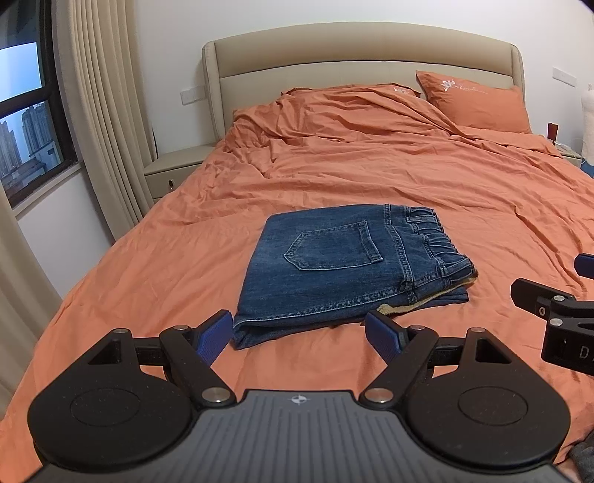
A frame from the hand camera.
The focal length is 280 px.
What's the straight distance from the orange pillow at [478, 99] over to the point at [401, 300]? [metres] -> Approx. 1.339 metres
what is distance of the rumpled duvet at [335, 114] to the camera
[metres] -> Approx. 1.040 metres
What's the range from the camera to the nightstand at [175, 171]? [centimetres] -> Approx. 135.6 centimetres
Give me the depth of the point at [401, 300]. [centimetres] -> Approx. 33.4 centimetres
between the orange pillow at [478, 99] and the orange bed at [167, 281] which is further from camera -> The orange pillow
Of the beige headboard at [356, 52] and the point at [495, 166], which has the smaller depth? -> The point at [495, 166]
